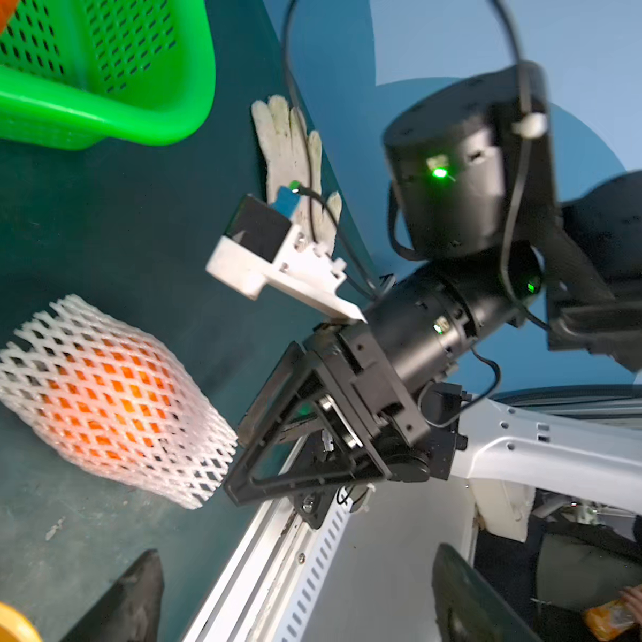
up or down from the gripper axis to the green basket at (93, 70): up
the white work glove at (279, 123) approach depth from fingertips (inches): 15.9
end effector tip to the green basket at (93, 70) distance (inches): 12.1
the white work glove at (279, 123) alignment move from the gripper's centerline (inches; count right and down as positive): [-0.9, -4.4]
